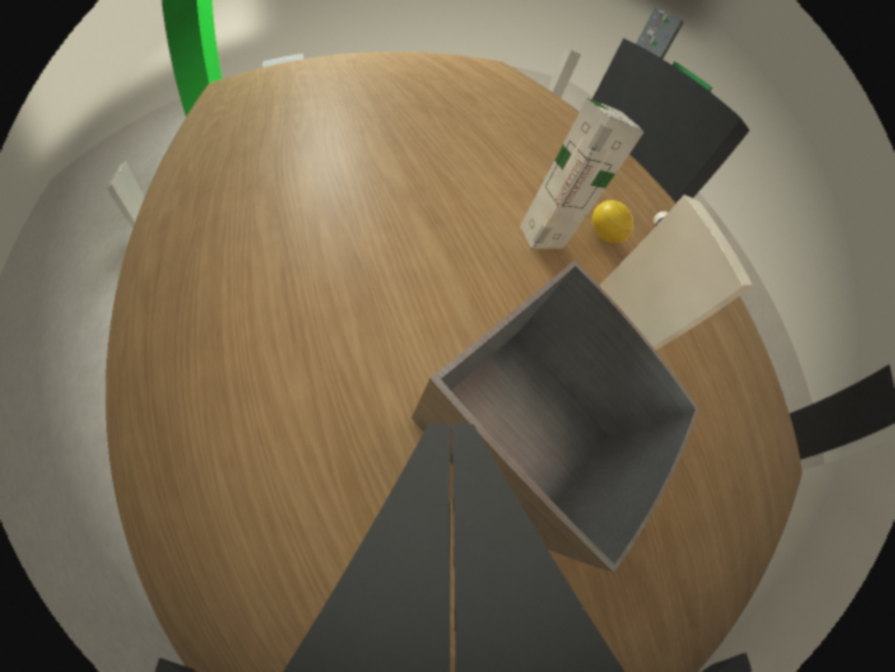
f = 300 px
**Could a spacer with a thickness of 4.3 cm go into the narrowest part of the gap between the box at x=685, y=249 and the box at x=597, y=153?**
Yes

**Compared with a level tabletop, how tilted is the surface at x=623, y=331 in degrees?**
About 89°

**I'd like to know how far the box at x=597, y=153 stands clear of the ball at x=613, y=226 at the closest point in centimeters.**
About 6.8 cm

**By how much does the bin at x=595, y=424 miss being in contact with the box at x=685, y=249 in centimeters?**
About 5.6 cm

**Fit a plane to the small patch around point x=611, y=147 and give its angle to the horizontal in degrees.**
About 90°

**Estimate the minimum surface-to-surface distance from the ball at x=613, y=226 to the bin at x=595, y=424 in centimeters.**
About 22.6 cm

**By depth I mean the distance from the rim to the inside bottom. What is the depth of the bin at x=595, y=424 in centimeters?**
About 11.4 cm

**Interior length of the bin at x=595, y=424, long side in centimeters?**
About 14.8 cm

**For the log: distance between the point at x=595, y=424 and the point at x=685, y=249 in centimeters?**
About 19.0 cm

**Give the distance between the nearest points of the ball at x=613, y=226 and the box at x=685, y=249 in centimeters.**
About 11.1 cm

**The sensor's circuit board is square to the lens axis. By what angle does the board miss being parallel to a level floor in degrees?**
About 28°

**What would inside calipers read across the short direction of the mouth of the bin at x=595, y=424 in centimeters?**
About 13.2 cm

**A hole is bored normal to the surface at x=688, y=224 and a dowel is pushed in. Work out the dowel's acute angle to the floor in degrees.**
About 0°

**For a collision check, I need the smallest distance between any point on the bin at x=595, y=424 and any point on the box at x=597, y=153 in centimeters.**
About 12.6 cm

